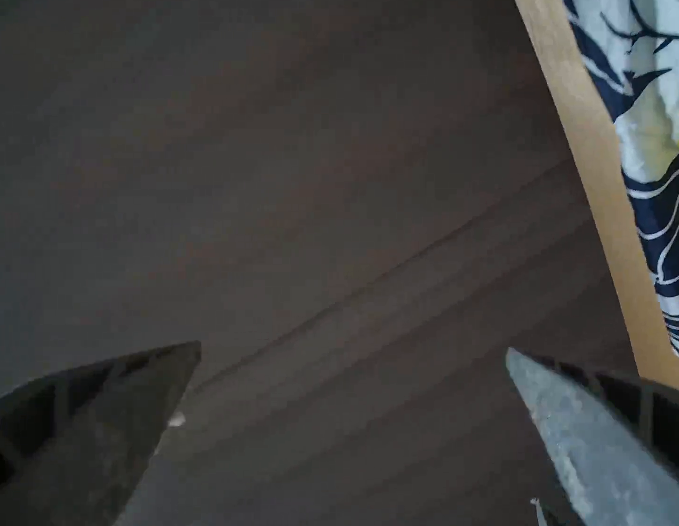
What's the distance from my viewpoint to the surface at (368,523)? About 132.6 centimeters
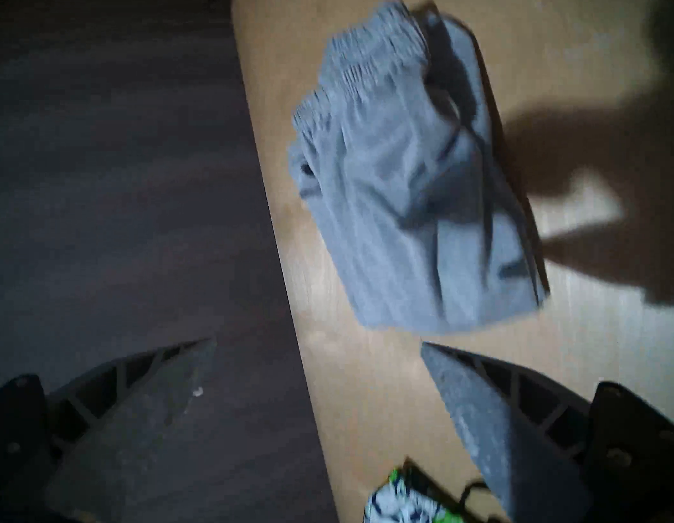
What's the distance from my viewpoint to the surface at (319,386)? About 47.6 centimeters
